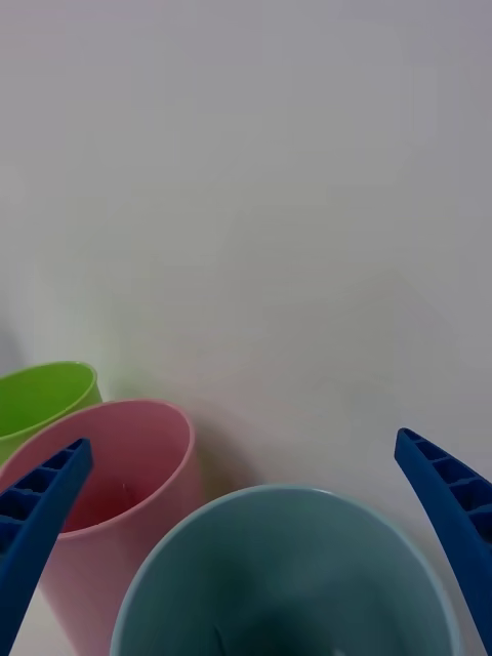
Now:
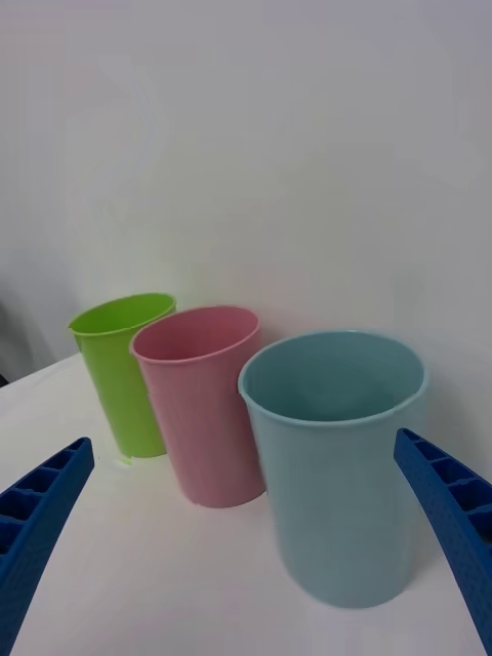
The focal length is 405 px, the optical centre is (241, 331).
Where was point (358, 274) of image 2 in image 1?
[334, 394]
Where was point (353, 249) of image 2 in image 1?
[326, 358]
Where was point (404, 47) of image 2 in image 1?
[419, 32]
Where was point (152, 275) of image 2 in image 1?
[80, 332]
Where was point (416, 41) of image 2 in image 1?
[444, 19]
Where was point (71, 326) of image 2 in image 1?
out of view
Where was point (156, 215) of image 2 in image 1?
[76, 262]
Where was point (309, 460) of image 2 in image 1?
out of view
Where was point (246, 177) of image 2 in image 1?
[174, 230]
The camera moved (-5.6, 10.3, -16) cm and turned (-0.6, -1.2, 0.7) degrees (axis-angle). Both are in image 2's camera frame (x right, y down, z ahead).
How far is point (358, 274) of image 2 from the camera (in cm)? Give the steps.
In image 1: (334, 394)
Lens distortion: small
Without the rotation = (334, 394) rotated by (0.6, 1.2, -0.7) degrees = (344, 389)
Disparity in y = 389 - 274 = 115 px
Pixels from centre = 389 - 331 = 58 px
Depth = (focal length * move down - pixels from centre * move ahead) / disparity = (405 * 10.3 - 58 * (-16)) / 115 = (4171.5 - (-928)) / 115 = 5099.5 / 115 = 44.3 cm
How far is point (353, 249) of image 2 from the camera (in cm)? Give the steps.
In image 1: (326, 358)
Lens distortion: small
Without the rotation = (326, 358) rotated by (0.6, 1.2, -0.7) degrees = (335, 353)
Disparity in y = 353 - 249 = 104 px
Pixels from centre = 353 - 331 = 22 px
Depth = (focal length * move down - pixels from centre * move ahead) / disparity = (405 * 10.3 - 22 * (-16)) / 104 = (4171.5 - (-352)) / 104 = 4523.5 / 104 = 43.5 cm
